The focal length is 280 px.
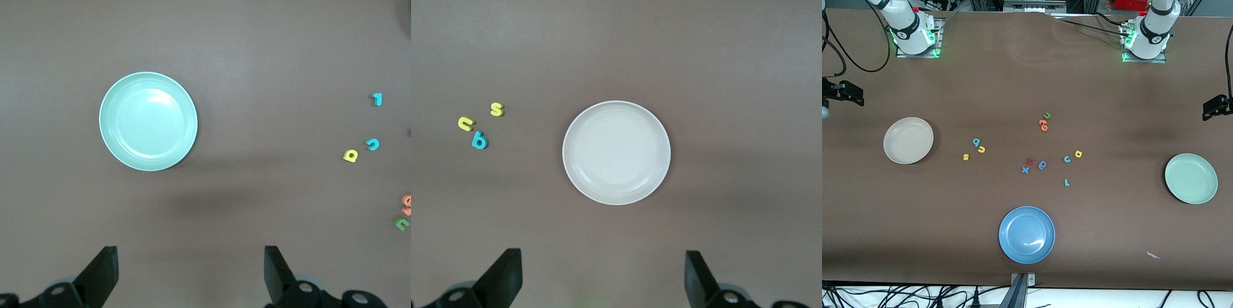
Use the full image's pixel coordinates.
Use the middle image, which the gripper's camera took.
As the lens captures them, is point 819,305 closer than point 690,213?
No

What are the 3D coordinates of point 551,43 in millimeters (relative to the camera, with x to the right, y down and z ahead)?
(-113, -195, 489)

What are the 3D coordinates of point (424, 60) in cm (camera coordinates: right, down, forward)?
(-34.5, -16.8, 50.7)

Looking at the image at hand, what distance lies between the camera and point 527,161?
549 mm

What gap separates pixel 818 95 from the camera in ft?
1.611

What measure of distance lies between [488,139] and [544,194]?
150 millimetres

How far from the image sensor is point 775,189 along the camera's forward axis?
21.27 inches

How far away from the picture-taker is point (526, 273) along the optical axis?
0.618 m

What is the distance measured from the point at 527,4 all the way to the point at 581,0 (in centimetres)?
9.2

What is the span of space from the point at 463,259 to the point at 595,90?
471 millimetres

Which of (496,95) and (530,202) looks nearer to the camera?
(496,95)

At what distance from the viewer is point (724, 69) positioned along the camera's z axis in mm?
488

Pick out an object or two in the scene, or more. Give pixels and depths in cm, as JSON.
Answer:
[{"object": "beige plate", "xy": [615, 152], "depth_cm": 53.2}]

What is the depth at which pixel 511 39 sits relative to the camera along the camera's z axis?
491 millimetres

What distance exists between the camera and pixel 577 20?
478mm

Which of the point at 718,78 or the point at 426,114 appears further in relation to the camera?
the point at 426,114

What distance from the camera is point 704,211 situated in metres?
0.559

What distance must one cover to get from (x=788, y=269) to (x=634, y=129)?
0.455m
